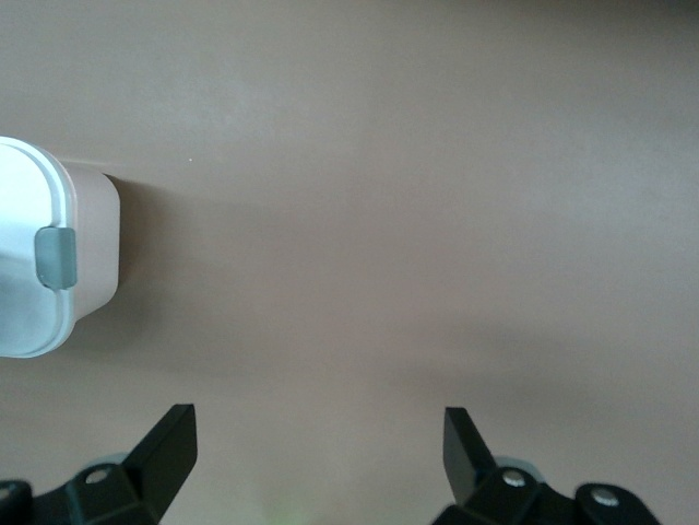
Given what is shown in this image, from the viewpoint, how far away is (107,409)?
0.64 meters

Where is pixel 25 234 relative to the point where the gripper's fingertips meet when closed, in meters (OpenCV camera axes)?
(-0.334, -0.091, 0.277)

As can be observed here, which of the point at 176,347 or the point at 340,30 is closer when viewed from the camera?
the point at 340,30

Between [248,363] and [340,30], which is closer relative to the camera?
[340,30]

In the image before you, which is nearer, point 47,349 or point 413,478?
point 47,349

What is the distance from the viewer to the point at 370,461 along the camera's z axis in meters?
0.64

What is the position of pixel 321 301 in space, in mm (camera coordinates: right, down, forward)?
(-43, 52, 598)

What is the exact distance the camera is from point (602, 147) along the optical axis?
54.9cm

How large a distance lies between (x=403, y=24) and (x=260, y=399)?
1.811 ft

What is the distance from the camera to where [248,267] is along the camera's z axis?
59.4cm

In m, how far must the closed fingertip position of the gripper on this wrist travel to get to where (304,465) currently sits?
0.54

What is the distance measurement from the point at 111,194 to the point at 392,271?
0.39 m

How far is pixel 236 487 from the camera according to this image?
65.2cm

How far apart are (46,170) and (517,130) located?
554 mm

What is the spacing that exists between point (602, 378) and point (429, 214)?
0.34m

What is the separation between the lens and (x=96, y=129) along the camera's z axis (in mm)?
570

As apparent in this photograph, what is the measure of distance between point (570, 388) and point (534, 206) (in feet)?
0.88

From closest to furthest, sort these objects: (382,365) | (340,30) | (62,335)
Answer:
(62,335) → (340,30) → (382,365)

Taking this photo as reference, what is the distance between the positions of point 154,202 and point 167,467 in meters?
0.52

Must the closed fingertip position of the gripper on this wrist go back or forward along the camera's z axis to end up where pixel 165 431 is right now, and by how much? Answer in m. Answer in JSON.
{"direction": "back", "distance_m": 0.021}

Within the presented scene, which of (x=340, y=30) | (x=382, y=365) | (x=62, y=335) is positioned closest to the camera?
(x=62, y=335)

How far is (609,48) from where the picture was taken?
529 millimetres

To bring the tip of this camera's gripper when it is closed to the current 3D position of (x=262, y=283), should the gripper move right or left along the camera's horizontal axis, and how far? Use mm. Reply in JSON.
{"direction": "left", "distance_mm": 116}

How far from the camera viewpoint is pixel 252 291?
60.0 centimetres

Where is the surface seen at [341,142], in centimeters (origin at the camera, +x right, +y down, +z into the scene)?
(-1.5, -16.1, 56.1)

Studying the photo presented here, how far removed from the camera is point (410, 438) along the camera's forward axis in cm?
62.7

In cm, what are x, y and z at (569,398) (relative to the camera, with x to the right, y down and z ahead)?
(31.4, 19.4, 60.7)
